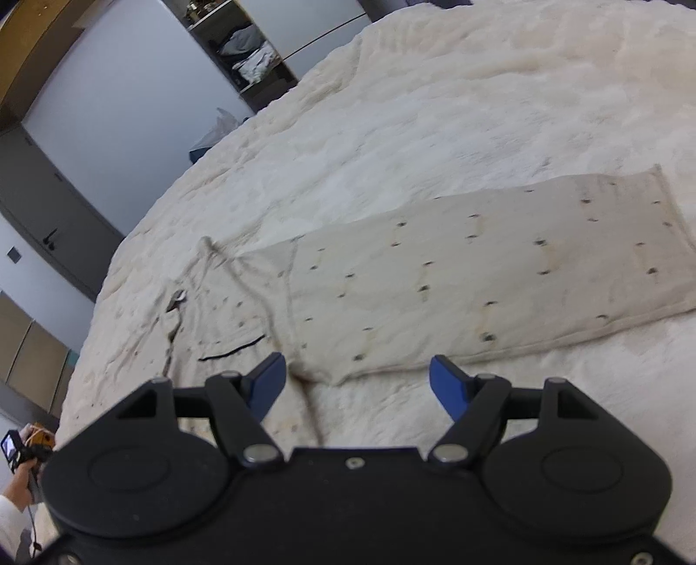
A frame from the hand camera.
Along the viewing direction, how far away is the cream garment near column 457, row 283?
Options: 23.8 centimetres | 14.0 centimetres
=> 23.8 centimetres
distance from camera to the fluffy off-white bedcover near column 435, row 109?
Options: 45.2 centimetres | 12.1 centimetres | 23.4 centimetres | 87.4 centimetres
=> 45.2 centimetres
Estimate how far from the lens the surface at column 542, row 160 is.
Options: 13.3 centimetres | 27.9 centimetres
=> 27.9 centimetres
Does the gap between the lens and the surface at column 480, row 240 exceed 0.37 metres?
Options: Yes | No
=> No
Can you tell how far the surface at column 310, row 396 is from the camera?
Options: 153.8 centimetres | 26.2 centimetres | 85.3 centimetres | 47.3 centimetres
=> 26.2 centimetres
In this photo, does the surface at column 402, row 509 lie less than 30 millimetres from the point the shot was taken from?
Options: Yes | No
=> No
